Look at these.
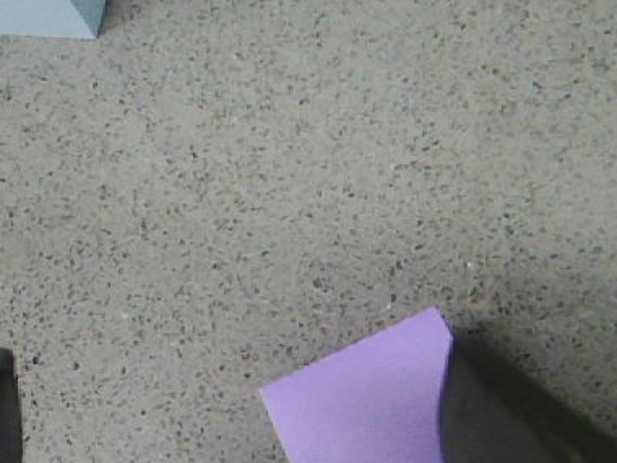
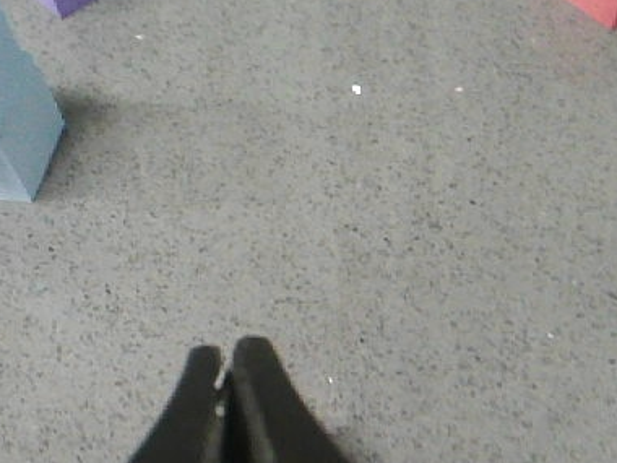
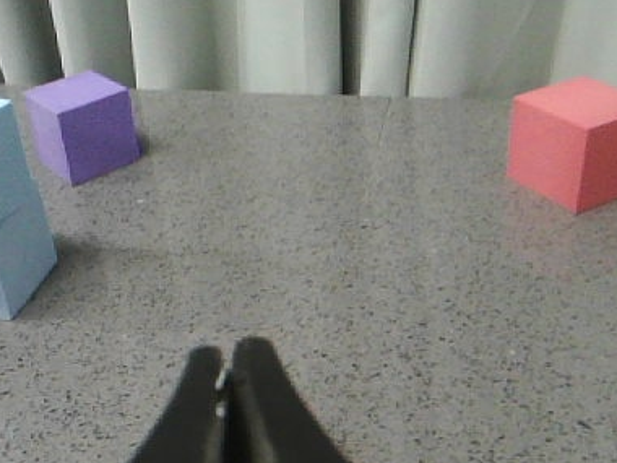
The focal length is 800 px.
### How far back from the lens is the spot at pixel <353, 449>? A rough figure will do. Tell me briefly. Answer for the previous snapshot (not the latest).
About 0.36 metres from the camera.

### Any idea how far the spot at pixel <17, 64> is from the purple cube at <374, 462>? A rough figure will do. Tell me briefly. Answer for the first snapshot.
About 0.25 metres apart.

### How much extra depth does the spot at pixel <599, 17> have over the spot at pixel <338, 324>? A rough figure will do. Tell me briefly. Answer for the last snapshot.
0.22 metres.

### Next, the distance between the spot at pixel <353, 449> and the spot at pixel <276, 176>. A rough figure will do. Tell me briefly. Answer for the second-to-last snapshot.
About 0.15 metres, straight-line.

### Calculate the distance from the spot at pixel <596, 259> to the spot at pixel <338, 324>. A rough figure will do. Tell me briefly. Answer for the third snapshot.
approx 0.16 metres

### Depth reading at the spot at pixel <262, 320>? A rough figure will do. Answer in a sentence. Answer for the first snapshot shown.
It's 0.32 metres away.

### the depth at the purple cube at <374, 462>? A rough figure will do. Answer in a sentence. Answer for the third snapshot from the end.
I'd say 0.24 metres.

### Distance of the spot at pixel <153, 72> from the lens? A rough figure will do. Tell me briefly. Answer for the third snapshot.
0.73 metres, roughly.

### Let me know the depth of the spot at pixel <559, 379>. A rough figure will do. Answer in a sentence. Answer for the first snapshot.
Its depth is about 0.30 metres.

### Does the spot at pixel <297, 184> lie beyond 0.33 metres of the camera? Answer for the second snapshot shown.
Yep

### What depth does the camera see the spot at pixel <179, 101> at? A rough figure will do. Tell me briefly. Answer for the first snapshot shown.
Roughly 0.35 metres from the viewpoint.

